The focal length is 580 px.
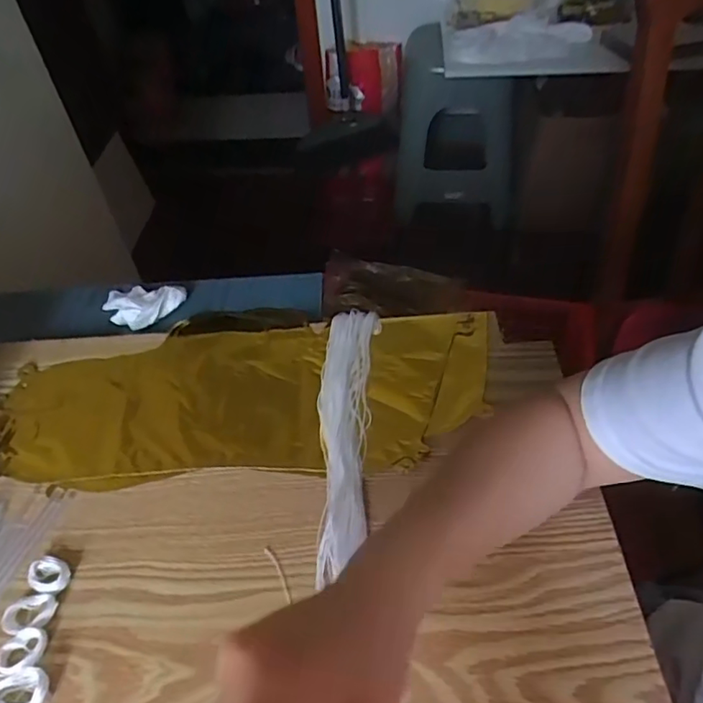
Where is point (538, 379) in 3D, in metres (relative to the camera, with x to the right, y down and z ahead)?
(0.159, 0.024, 0.493)

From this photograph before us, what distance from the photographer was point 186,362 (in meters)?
0.526

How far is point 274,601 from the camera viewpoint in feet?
1.264

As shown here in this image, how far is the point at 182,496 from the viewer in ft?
1.451

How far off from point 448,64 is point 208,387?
68.30 inches

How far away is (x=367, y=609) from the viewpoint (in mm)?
256

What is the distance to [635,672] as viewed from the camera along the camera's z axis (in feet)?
1.116

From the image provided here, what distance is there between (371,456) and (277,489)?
7.7 cm

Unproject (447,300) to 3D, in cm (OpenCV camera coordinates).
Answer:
(16.4, -8.8, 98.9)

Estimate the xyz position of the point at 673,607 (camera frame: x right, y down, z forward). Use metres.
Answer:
(0.272, 0.216, 0.487)

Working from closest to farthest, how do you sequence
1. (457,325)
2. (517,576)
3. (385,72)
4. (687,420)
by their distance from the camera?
1. (687,420)
2. (517,576)
3. (457,325)
4. (385,72)

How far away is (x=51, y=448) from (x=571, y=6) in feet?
7.586

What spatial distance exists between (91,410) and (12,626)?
0.178 metres

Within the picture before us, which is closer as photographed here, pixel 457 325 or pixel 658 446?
pixel 658 446

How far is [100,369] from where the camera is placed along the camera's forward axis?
0.532m

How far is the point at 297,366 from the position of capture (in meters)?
0.522

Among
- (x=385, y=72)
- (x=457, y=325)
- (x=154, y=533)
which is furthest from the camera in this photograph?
(x=385, y=72)

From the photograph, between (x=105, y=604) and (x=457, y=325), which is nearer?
(x=105, y=604)

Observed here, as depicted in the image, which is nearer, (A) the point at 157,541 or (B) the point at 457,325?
(A) the point at 157,541

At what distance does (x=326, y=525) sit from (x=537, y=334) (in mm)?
700

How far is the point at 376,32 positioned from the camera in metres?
2.459

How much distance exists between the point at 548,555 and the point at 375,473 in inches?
5.28

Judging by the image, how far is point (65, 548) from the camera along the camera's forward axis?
0.419 metres
